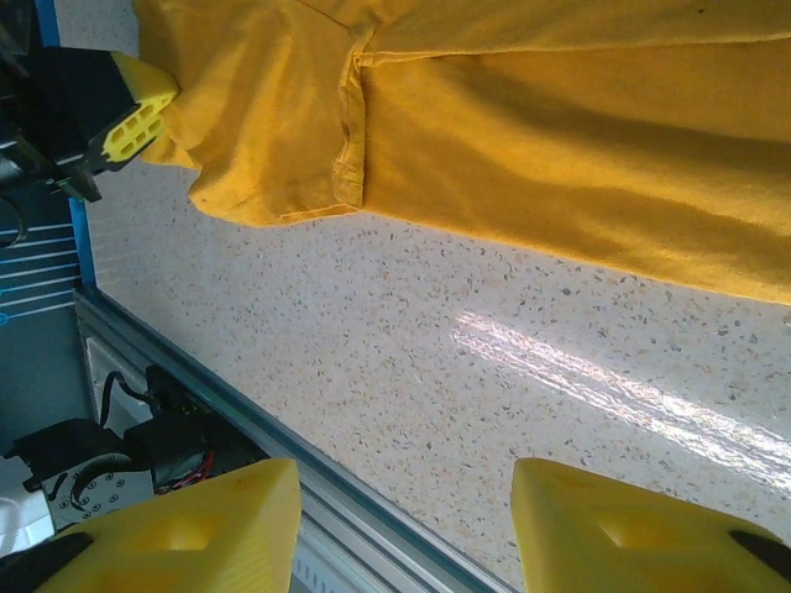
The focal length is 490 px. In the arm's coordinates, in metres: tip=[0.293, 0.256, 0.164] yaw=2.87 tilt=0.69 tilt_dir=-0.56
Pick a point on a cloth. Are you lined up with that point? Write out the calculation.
Cloth: at (606, 132)
Spot straight below the gripper: (622, 302)
Error right in the picture ≈ -0.010 m
Error up in the picture ≈ 0.070 m
Picture right, in the arm's axes = (cos(yaw), sin(yaw)) = (cos(2.87), sin(2.87)) = (-0.963, 0.268)
Picture up, in the arm's axes = (-sin(yaw), cos(yaw)) = (-0.268, -0.963)
Move = error right × picture right + error up × picture up = -0.010 × (-0.963, 0.268) + 0.070 × (-0.268, -0.963) = (-0.009, -0.070) m
Goal = tip + move = (0.293, 0.256) + (-0.009, -0.070) = (0.284, 0.186) m
Length of the move = √((-0.009)² + (-0.070)²) = 0.071 m
Lined up (within 0.02 m)? 0.071 ≥ 0.02, so no
